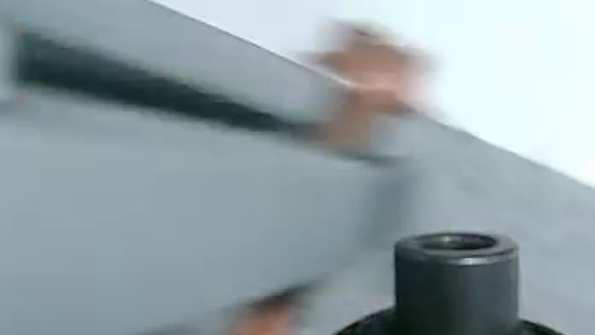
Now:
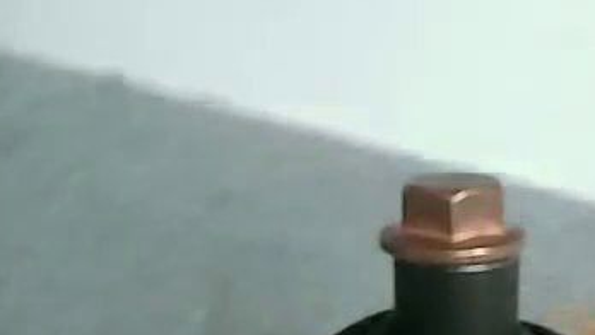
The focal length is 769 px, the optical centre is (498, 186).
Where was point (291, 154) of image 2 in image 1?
[590, 205]
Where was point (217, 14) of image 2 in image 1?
[541, 66]
